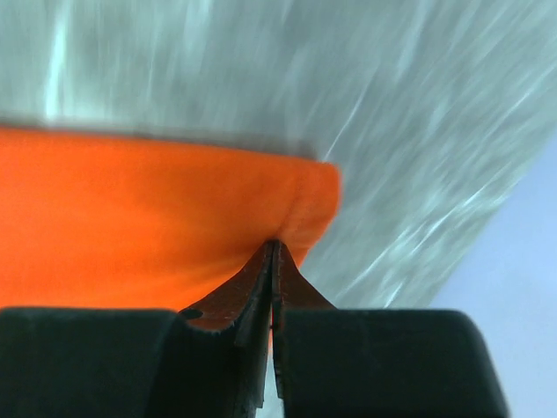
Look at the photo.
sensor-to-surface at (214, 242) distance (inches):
5.5
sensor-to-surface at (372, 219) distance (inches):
7.0
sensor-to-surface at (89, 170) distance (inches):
4.0
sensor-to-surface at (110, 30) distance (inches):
3.3
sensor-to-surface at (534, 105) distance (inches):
7.1
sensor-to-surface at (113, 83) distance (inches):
3.6
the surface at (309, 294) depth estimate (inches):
3.5
